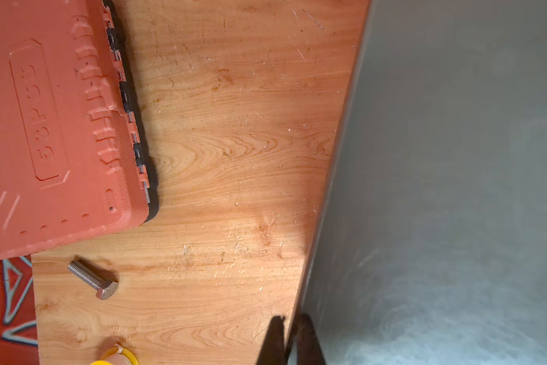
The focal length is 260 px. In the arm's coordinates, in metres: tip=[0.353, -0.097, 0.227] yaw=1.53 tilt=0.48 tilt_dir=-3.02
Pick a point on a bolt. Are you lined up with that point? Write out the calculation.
Bolt: pixel (104, 287)
Where the gripper would land: (305, 229)
Error right in the picture ~ -0.246 m
Error up in the picture ~ -0.067 m
Picture right, in the arm's axes = (cos(yaw), sin(yaw)) = (cos(1.53), sin(1.53)) = (0.041, 0.999)
Picture up, in the arm's axes = (-sin(yaw), cos(yaw)) = (-0.999, 0.041)
Move = error right * picture right + error up * picture up = -0.246 * (0.041, 0.999) + (-0.067) * (-0.999, 0.041) = (0.057, -0.249) m
Target = tip + move = (0.353, -0.097) + (0.057, -0.249) = (0.410, -0.346) m
Distance to move = sqrt(0.057**2 + (-0.249)**2) = 0.255 m
Lined up (within 0.02 m)? 0.255 >= 0.02, so no
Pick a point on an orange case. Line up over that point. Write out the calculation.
Orange case: pixel (35, 73)
Where the gripper would land: (305, 229)
Error right in the picture ~ -0.284 m
Error up in the picture ~ 0.161 m
Picture right, in the arm's axes = (cos(yaw), sin(yaw)) = (cos(1.53), sin(1.53)) = (0.041, 0.999)
Picture up, in the arm's axes = (-sin(yaw), cos(yaw)) = (-0.999, 0.041)
Move = error right * picture right + error up * picture up = -0.284 * (0.041, 0.999) + 0.161 * (-0.999, 0.041) = (-0.172, -0.277) m
Target = tip + move = (0.353, -0.097) + (-0.172, -0.277) = (0.181, -0.374) m
Distance to move = sqrt((-0.172)**2 + (-0.277)**2) = 0.326 m
Lined up before the move (within 0.02 m)? 0.326 >= 0.02, so no
